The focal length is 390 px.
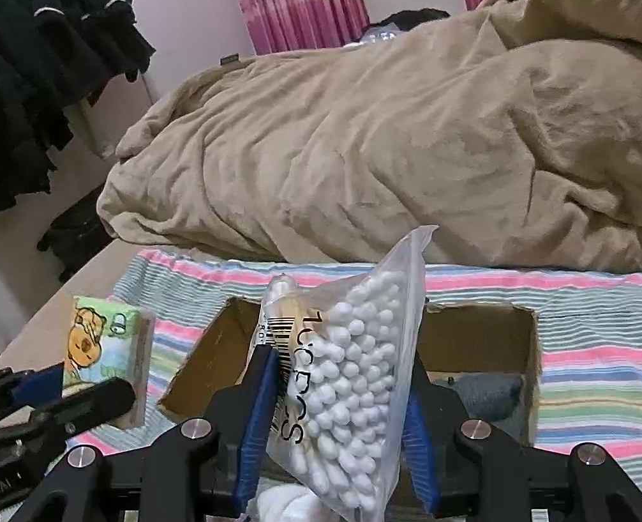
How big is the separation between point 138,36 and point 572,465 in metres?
1.947

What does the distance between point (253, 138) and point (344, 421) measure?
20.53 inches

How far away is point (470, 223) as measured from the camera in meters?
0.342

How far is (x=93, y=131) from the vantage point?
1.432m

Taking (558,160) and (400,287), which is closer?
(400,287)

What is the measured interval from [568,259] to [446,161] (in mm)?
149

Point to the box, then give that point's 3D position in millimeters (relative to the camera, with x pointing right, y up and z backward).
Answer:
(468,337), at (105, -55, -264)

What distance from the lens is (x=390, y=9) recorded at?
232.3 cm

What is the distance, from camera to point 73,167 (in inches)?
62.14

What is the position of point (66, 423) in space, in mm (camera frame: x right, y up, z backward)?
(-111, -71, -134)

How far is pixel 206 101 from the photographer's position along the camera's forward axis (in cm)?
73.0

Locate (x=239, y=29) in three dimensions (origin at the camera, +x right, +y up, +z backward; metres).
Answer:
(-0.638, 1.765, -2.589)

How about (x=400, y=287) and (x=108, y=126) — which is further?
(x=108, y=126)

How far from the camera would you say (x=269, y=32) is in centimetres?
259.6

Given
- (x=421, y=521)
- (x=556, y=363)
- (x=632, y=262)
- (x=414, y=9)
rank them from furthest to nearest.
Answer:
(x=414, y=9), (x=632, y=262), (x=556, y=363), (x=421, y=521)

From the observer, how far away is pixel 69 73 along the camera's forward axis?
3.929 feet

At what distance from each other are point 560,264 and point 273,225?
1.092 ft

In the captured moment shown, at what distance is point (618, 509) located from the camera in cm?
4.7
